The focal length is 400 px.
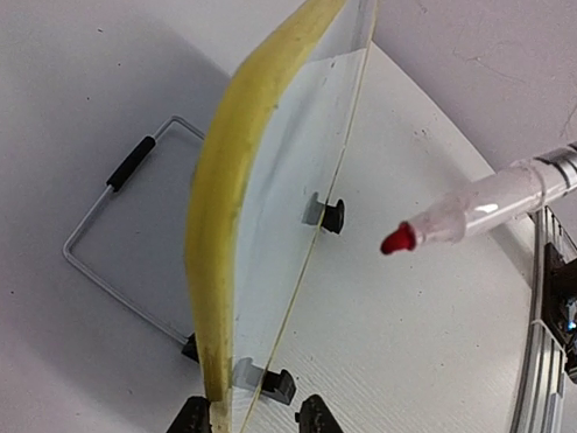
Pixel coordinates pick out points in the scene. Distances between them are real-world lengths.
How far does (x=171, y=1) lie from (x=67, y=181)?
293 millimetres

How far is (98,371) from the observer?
0.197 metres

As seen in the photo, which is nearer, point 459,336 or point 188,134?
point 188,134

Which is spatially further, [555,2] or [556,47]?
[556,47]

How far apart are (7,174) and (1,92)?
0.264 feet

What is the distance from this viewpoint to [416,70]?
678 millimetres

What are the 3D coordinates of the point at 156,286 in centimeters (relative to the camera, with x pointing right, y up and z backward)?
(-8.4, -4.5, -24.3)

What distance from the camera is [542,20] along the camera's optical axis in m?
0.515

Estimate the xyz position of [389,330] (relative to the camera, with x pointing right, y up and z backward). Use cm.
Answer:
(8.9, -9.9, -33.0)

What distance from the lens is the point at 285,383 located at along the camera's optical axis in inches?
8.96

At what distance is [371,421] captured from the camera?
0.274 meters

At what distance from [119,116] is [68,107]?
43mm

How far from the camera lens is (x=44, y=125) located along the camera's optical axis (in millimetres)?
253

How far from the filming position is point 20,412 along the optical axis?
0.527 ft

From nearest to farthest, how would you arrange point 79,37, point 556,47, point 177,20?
point 79,37 < point 177,20 < point 556,47

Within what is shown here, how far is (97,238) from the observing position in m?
0.237

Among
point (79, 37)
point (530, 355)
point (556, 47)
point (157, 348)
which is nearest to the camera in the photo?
point (157, 348)

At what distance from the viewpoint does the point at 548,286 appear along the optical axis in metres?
0.527

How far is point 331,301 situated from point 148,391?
160 millimetres

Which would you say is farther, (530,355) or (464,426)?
(530,355)

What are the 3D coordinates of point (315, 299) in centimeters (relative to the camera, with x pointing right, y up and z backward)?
(2.1, -6.4, -30.5)

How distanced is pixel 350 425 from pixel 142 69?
1.146 feet

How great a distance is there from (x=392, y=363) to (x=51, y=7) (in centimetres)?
46.8
